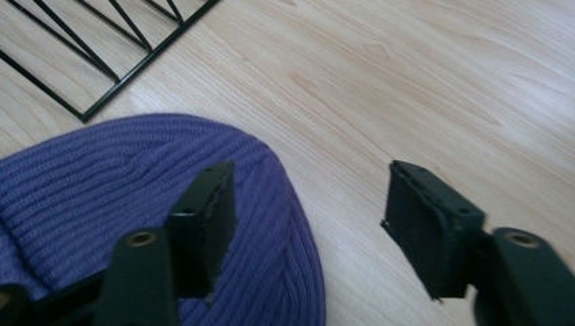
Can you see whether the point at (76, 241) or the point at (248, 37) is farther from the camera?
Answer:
The point at (248, 37)
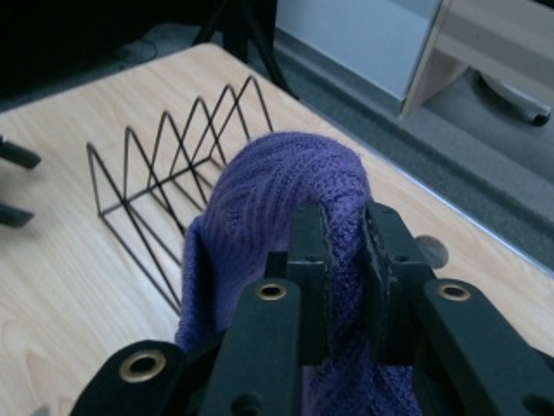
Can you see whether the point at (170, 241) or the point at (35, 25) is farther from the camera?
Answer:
The point at (35, 25)
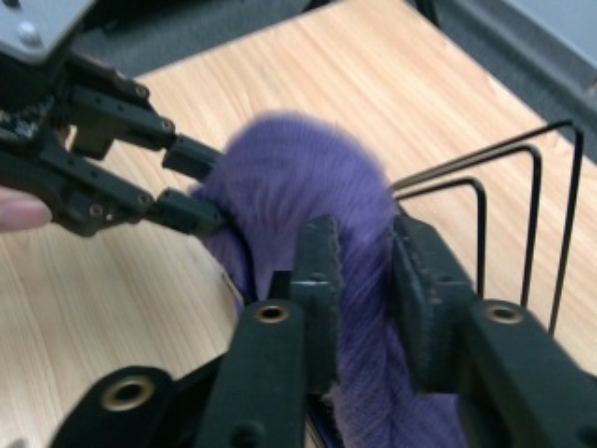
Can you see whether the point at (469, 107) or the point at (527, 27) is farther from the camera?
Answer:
The point at (527, 27)
